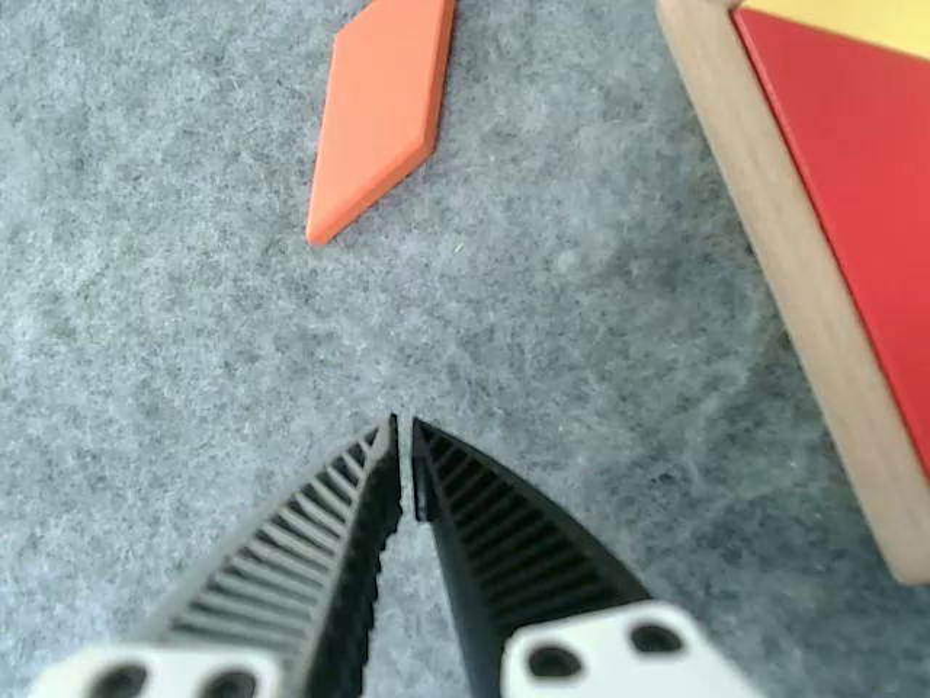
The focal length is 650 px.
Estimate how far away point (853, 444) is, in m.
0.116
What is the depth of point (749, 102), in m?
0.124
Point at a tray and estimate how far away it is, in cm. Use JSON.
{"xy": [785, 247], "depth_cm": 12.1}
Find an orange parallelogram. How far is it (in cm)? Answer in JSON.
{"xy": [381, 109], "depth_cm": 14.3}
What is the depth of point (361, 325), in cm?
15.1
